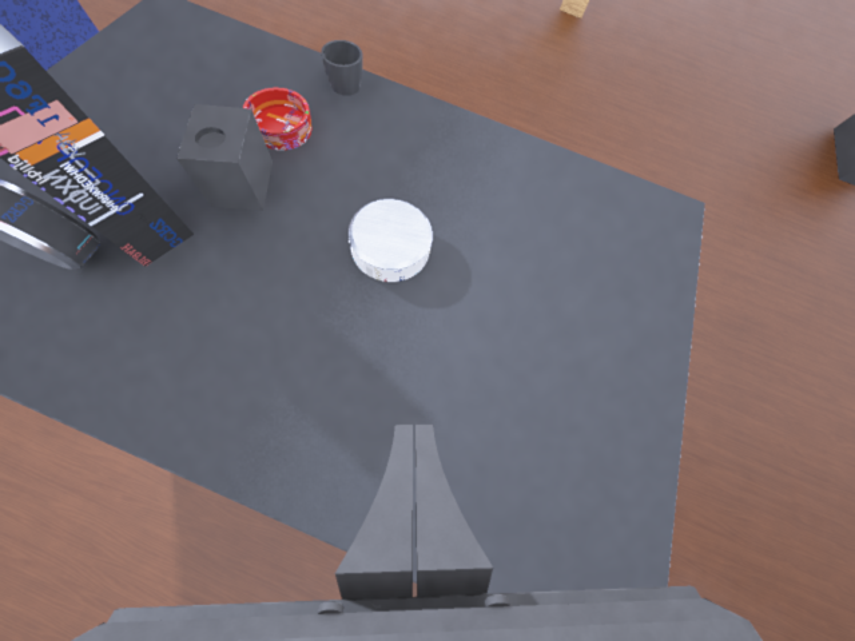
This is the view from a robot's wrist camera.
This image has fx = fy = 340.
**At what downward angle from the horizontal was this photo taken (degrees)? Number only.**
68

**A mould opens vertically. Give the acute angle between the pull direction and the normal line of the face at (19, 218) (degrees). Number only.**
42

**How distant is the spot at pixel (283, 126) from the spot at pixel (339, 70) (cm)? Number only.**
9.7

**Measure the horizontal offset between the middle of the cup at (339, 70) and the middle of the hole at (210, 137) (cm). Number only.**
21.1

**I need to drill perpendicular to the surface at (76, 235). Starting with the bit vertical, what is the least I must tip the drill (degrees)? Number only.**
87

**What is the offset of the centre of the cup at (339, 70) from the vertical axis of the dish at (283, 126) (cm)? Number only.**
11.3

